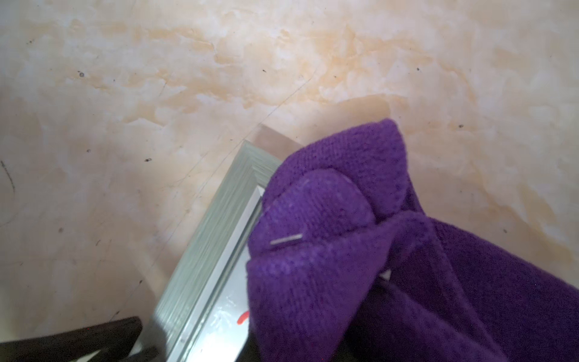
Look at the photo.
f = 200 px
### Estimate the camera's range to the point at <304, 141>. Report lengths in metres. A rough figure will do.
~0.13 m

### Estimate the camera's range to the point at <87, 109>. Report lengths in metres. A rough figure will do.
~0.14 m

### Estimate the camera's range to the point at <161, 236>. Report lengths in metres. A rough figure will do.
~0.13 m

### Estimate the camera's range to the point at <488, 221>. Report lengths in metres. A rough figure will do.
~0.12 m

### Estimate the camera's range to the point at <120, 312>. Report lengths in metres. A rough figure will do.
~0.12 m

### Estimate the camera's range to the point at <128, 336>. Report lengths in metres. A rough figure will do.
~0.11 m

